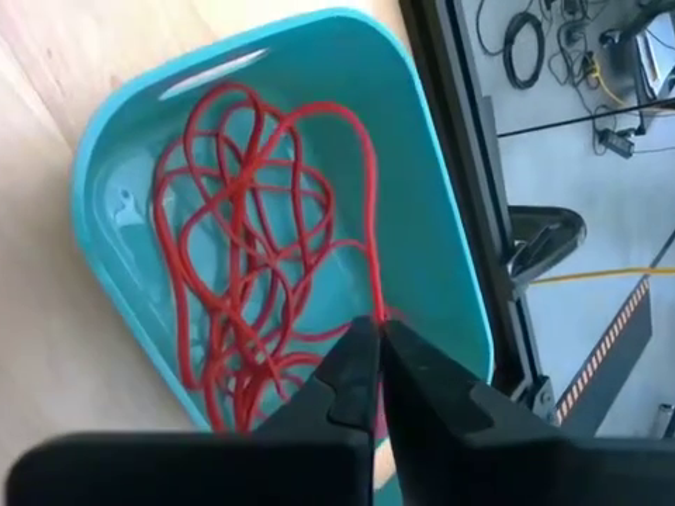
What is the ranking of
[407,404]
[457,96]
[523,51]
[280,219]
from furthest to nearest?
[523,51]
[457,96]
[280,219]
[407,404]

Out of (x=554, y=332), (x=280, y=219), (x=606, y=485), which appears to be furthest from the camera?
(x=554, y=332)

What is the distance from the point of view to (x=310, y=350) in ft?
0.62

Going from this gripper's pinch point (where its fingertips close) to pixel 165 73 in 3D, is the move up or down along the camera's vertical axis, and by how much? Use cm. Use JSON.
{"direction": "up", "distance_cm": 5.5}

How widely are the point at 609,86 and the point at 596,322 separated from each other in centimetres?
125.7

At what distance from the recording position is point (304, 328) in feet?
0.62

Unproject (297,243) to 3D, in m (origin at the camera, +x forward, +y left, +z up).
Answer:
(0.183, 0.016, 0.004)

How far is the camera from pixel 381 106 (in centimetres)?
15.0

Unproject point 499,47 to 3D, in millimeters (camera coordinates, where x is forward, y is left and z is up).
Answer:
(1705, -609, 772)

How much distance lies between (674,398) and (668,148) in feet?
6.61

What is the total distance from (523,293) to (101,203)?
233 mm

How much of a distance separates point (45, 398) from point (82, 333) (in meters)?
0.02

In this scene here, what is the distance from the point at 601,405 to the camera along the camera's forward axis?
8.744 feet

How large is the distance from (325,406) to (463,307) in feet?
0.41

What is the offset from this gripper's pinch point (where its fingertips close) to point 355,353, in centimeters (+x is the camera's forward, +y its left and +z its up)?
(-2.7, 0.8, 0.1)

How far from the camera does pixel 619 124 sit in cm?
238.7

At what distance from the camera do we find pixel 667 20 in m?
2.28

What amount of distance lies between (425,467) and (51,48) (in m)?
0.14

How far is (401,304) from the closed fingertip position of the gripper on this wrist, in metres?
0.09

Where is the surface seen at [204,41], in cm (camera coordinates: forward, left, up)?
(15.6, 4.5, 7.2)

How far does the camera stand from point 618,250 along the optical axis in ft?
8.57

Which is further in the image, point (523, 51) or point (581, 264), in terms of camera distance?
point (581, 264)

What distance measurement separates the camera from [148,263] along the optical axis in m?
0.15

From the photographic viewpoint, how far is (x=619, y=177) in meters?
2.53

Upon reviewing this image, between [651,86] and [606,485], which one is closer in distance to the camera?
[606,485]

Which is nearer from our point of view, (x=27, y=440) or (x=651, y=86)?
(x=27, y=440)

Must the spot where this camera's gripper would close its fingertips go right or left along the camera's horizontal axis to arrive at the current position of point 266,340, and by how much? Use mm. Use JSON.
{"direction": "left", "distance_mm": 39}
